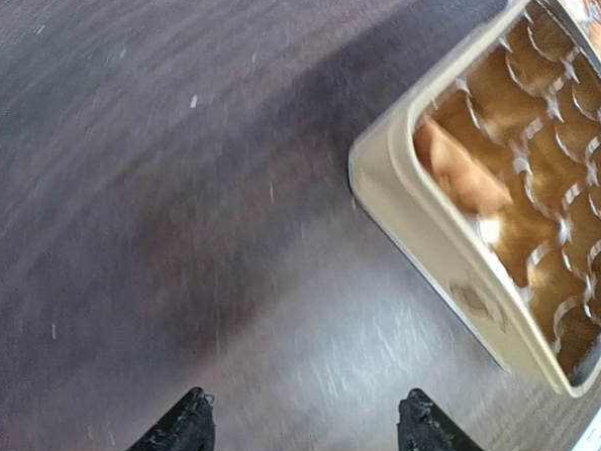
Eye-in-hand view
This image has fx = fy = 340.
I need the actual distance from the spot at (216,231) to the spot at (183,411), not the on-screen one. Use cm.
8.6 centimetres
Please compute the straight-line distance between the spot at (12,221) and the spot at (227,141). Use cm.
11.7 centimetres
The spot at (12,221): less than 6 centimetres from camera?
no
The spot at (147,42) and the spot at (183,411): which is further from the camera?
the spot at (147,42)
